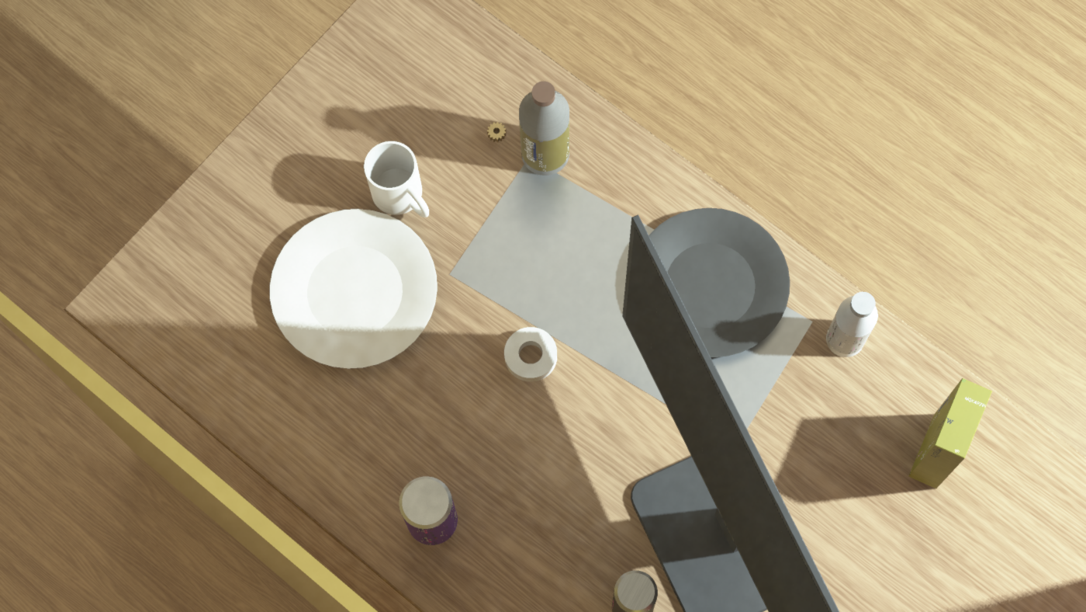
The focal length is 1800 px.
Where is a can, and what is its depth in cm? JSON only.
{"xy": [428, 510], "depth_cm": 223.1}
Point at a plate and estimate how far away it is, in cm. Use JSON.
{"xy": [353, 288], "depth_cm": 244.5}
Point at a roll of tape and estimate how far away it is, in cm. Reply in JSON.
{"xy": [528, 339], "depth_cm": 240.4}
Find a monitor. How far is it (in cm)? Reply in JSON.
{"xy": [724, 464], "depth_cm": 206.0}
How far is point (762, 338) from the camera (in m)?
2.40
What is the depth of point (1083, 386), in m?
3.08
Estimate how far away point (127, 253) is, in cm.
246.9
